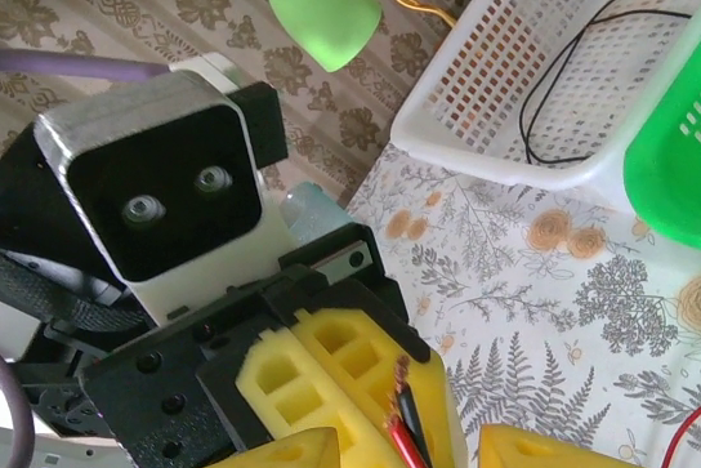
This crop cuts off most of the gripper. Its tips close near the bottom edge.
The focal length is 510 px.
Would you need to slide right to line up with the white basket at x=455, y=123? -> Yes
Quick check: fingertips to the white basket, along the approach axis, how far (mm)? A rough figure will do. Reply in plain English. -> The remaining forward travel before the fingers are even with the white basket is 436 mm.
